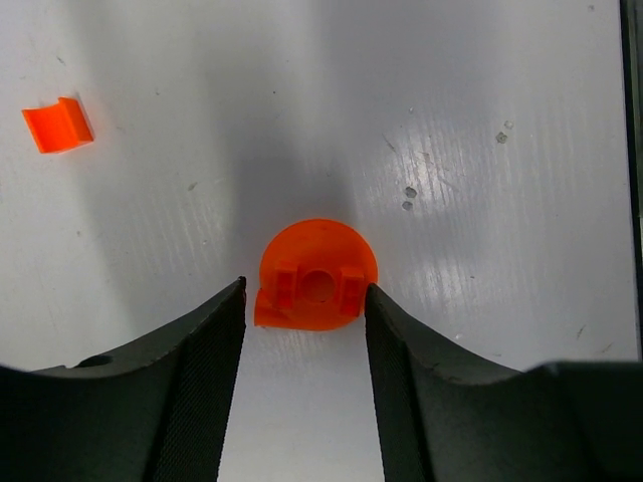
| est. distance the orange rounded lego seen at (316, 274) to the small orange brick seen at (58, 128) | 0.11 m |
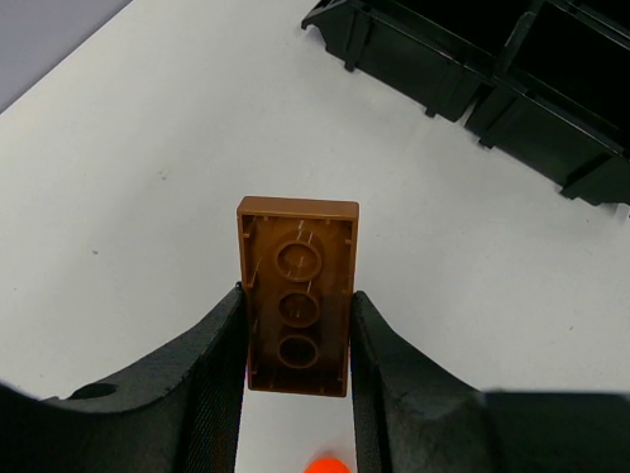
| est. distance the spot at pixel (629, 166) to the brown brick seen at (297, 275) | 0.37 m |
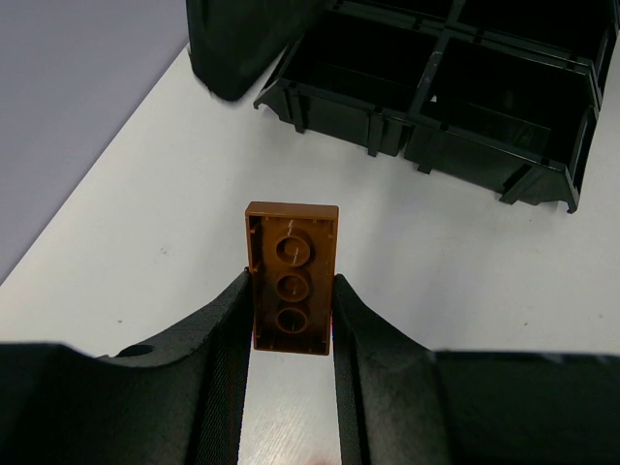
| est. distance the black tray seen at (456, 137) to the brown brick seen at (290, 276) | 0.26 m |
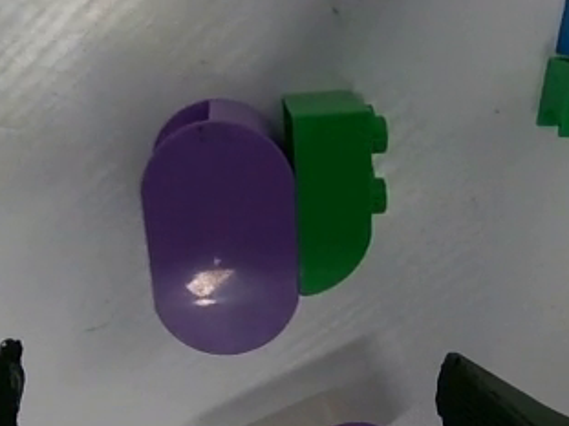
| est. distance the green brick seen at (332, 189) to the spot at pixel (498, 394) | 0.07 m |
